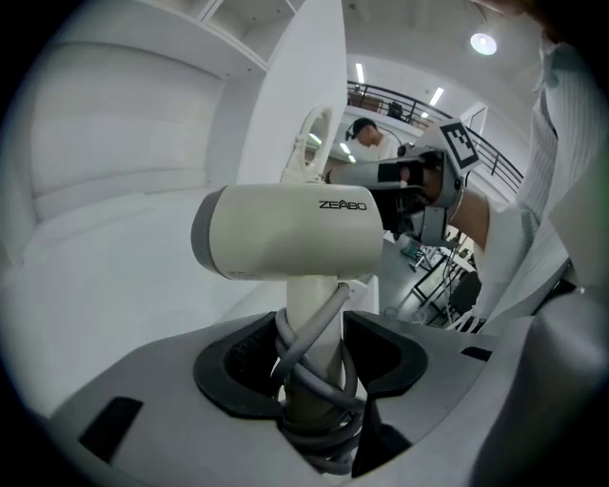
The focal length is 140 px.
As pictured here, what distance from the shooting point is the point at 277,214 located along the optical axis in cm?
7.6

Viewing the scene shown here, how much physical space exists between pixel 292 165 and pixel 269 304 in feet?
3.807

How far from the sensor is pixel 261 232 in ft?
0.245

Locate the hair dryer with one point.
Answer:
[294, 233]

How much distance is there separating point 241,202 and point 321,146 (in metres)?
1.748

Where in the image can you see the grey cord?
(310,332)

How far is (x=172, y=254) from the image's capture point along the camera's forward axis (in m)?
0.213

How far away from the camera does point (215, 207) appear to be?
75 millimetres

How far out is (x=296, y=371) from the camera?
62 millimetres

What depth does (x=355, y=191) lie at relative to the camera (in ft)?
0.281

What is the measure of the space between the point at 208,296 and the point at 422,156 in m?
0.337

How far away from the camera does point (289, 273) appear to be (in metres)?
0.083

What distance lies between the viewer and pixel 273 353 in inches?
3.03

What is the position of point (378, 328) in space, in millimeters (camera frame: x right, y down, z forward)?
(36, 43, 62)

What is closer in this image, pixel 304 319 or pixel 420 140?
pixel 304 319

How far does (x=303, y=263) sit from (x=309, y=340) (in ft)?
0.135

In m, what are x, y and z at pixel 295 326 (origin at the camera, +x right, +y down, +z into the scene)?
(-0.006, 0.048, 0.075)

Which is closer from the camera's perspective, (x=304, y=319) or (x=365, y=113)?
(x=304, y=319)

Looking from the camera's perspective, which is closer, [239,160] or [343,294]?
[343,294]

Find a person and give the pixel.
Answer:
[366,138]
